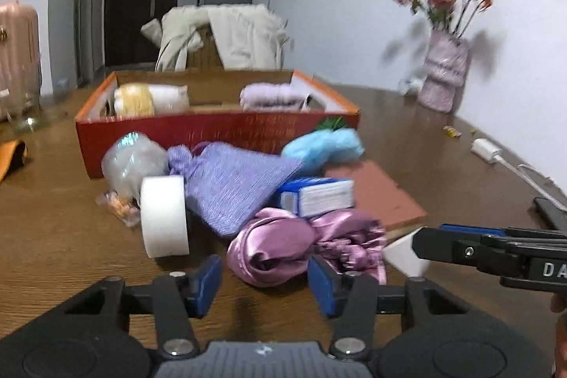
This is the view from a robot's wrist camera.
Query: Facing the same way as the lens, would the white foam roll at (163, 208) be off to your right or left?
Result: left
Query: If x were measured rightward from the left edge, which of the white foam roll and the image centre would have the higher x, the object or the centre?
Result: the centre
